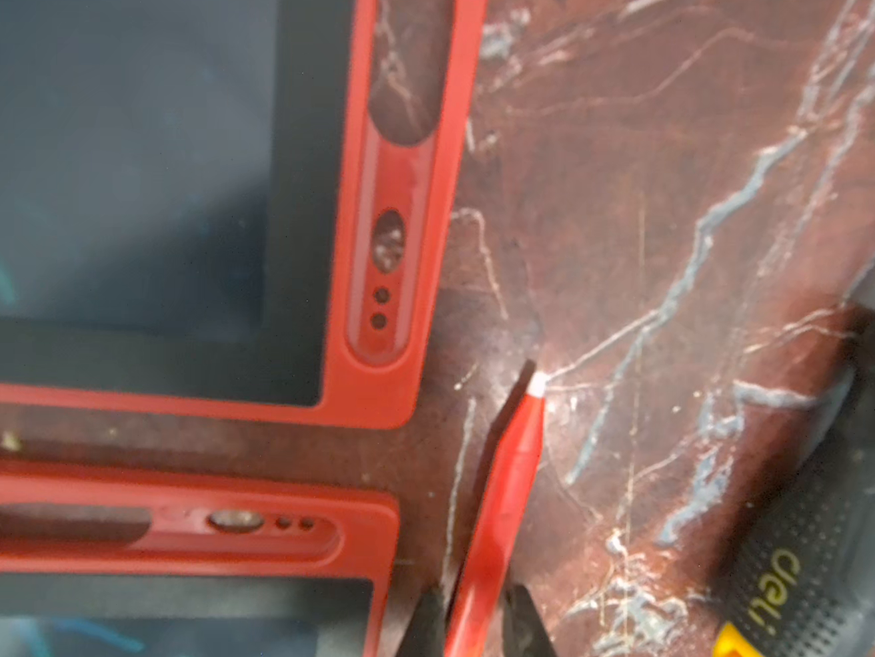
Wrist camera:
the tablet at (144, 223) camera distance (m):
0.060
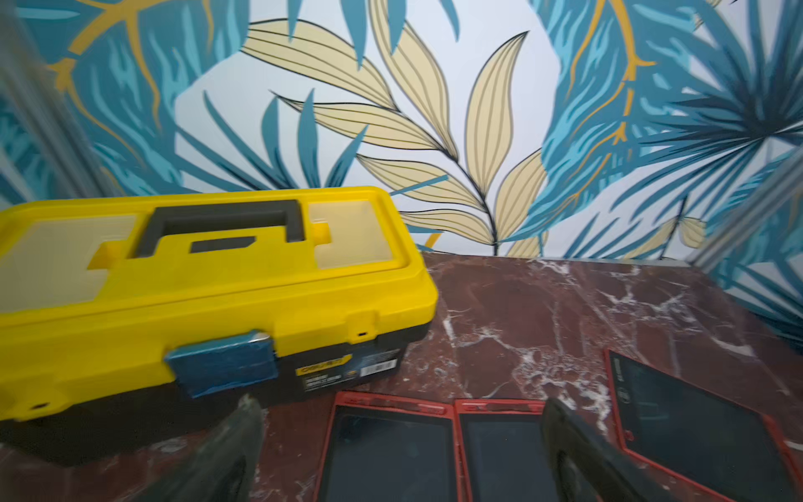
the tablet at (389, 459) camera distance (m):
0.295
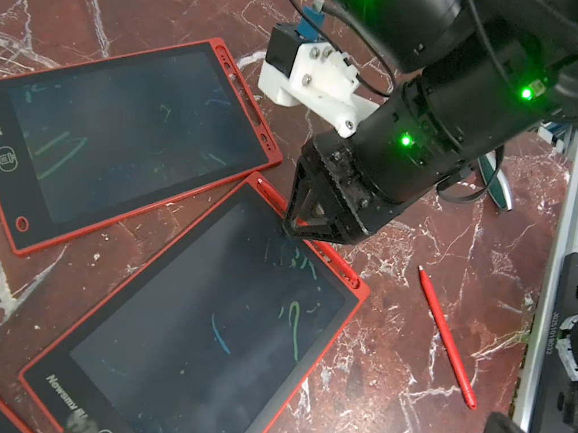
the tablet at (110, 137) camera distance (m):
0.324
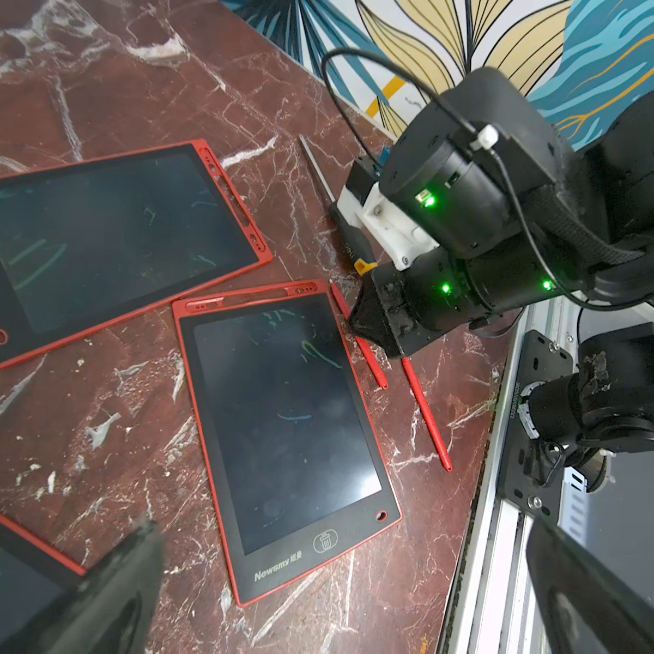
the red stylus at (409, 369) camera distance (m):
0.376
